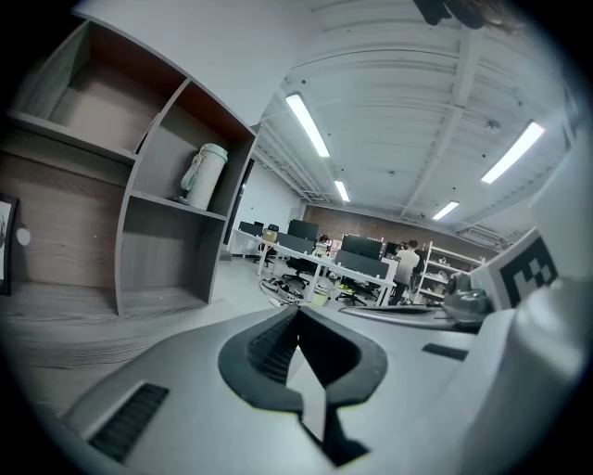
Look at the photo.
**I want to know how far the spot at [204, 294] is from the camera. Use metres. Tell me briefly.**
Its depth is about 0.38 m.

**How far from the camera would you say the spot at [315, 243] is? Use metres. Tell me briefly.**
That's 2.47 m.

**Am I right that the spot at [362, 334] is closer to the camera than the spot at [250, 132], or not? True or false?**
True

